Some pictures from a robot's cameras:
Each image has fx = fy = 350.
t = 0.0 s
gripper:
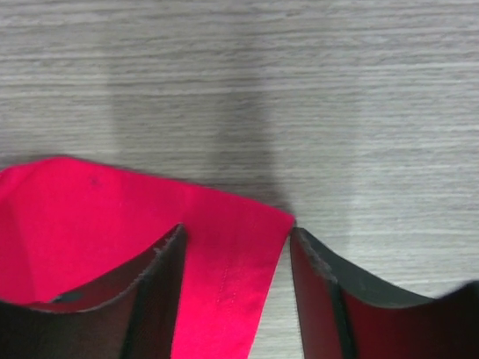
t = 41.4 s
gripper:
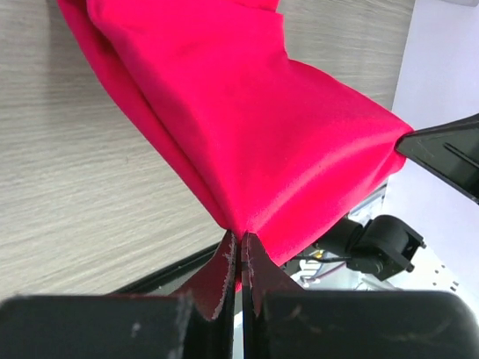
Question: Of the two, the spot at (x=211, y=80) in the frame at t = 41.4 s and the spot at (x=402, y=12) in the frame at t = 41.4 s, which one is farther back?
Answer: spot at (x=402, y=12) in the frame at t = 41.4 s

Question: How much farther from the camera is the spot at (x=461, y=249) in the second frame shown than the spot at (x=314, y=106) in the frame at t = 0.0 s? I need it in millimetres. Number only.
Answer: 576

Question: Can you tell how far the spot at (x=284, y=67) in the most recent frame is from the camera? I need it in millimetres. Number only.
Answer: 300

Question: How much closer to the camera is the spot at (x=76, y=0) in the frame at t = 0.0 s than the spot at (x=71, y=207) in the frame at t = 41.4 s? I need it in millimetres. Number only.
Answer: 124

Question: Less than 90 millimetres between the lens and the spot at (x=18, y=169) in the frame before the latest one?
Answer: no

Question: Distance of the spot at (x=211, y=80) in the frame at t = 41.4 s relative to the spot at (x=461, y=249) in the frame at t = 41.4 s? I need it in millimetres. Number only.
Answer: 719

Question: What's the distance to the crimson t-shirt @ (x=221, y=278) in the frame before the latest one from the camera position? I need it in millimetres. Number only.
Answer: 159

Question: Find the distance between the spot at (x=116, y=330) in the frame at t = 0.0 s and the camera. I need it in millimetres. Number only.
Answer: 63

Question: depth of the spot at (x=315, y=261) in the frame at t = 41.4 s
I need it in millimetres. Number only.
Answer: 580

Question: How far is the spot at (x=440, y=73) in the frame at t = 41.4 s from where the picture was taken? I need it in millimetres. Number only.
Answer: 664

